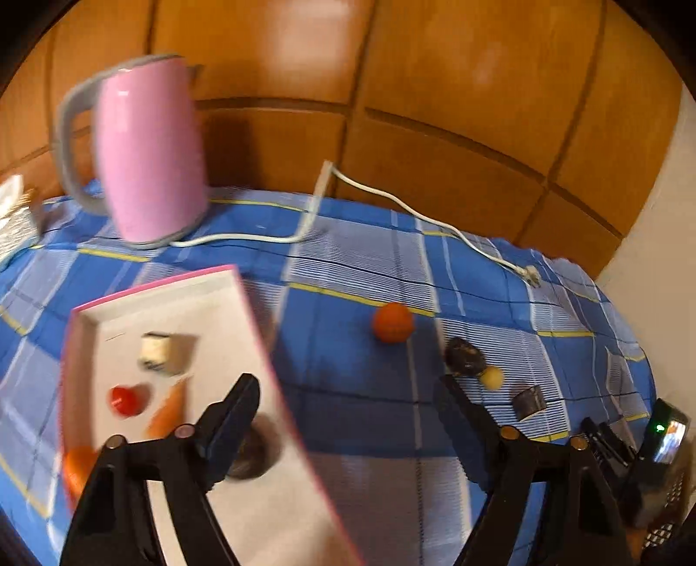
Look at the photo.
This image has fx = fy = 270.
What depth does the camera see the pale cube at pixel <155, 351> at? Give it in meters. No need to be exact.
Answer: I'd estimate 0.16 meters.
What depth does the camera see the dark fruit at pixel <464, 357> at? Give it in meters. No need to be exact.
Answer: I'd estimate 0.23 meters.
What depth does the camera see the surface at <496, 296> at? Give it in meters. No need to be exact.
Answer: I'd estimate 0.34 meters.
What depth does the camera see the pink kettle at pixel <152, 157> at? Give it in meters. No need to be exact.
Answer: I'd estimate 0.20 meters.
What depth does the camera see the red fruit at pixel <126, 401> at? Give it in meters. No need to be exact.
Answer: I'd estimate 0.14 meters.
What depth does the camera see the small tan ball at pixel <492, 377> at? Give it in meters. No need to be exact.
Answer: I'd estimate 0.23 meters.
